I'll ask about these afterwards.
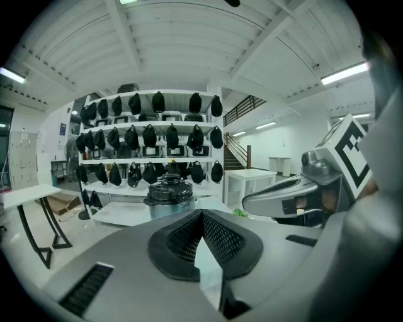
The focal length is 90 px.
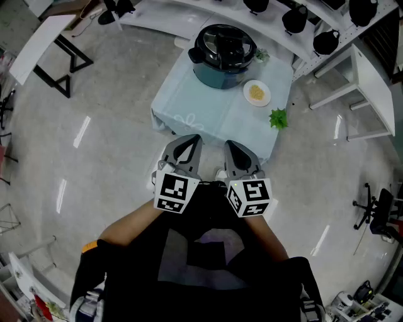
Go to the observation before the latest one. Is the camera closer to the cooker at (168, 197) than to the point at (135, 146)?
Yep.
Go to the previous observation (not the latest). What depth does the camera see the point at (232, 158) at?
About 481.1 cm from the camera.
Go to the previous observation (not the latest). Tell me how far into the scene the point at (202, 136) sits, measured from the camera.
I'd estimate 101.8 cm.
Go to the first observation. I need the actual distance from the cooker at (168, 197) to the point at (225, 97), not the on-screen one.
~496.9 cm
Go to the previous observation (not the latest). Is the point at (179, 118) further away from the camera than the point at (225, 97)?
Nope.
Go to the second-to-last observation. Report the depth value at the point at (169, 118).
Roughly 118.1 cm from the viewpoint.
